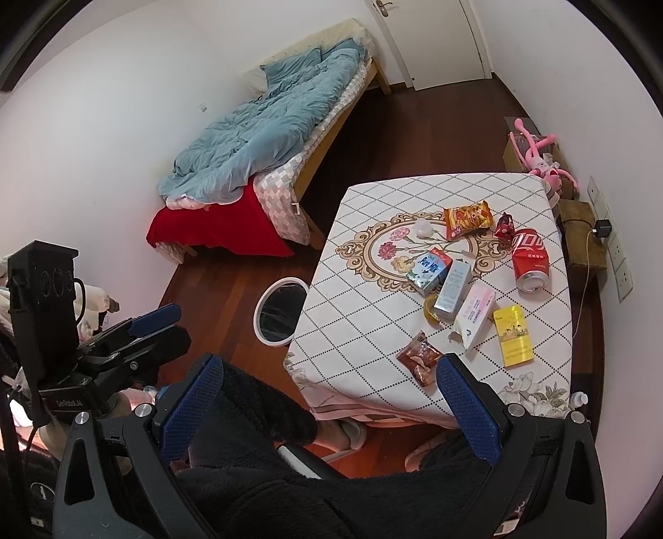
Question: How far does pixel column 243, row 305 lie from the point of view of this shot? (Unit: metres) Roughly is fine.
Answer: around 1.39 metres

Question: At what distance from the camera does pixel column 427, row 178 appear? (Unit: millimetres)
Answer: around 616 millimetres

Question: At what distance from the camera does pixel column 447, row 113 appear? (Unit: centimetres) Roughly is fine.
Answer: around 147 centimetres

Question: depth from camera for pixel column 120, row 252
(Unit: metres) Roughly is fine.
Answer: around 1.52 metres

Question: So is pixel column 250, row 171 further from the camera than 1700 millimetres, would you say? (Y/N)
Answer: N

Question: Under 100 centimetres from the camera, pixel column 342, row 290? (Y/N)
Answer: Y

